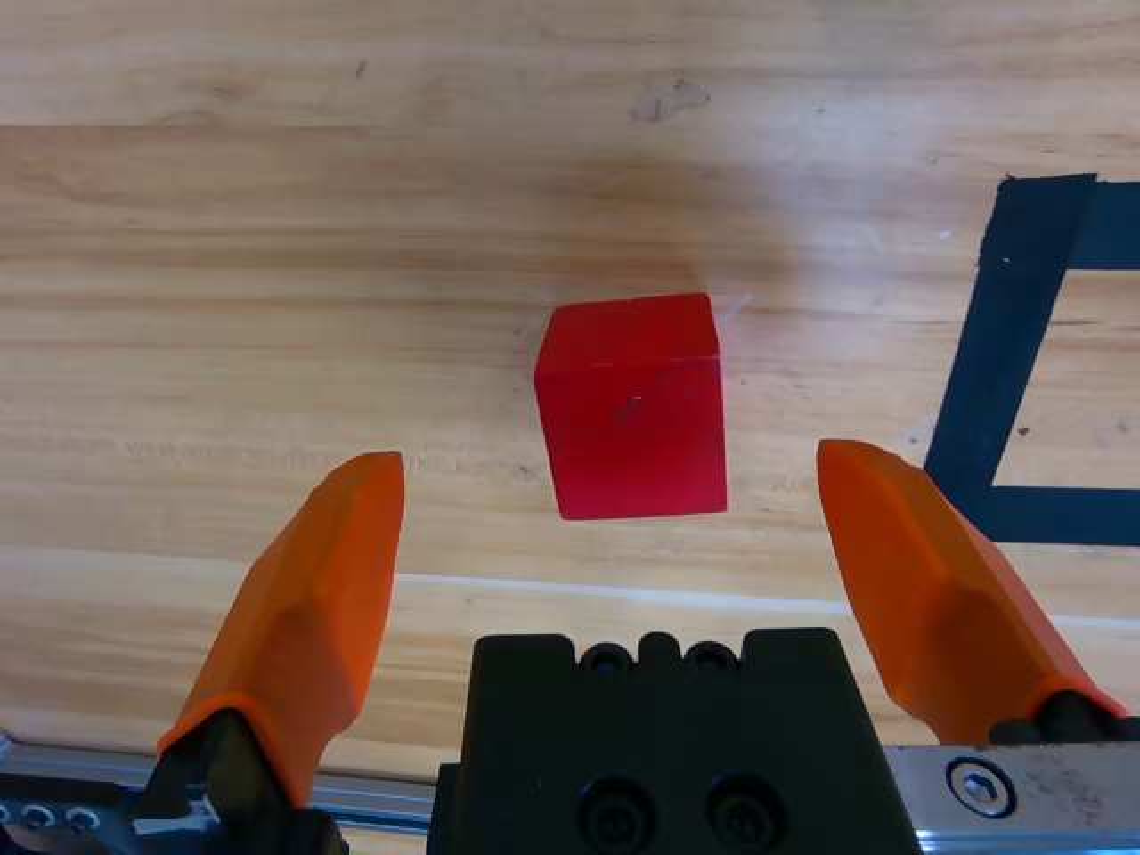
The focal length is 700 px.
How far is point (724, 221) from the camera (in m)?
0.169
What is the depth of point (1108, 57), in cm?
14.5
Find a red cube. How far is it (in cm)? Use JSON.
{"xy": [627, 373], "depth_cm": 14.7}
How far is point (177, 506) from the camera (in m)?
0.233
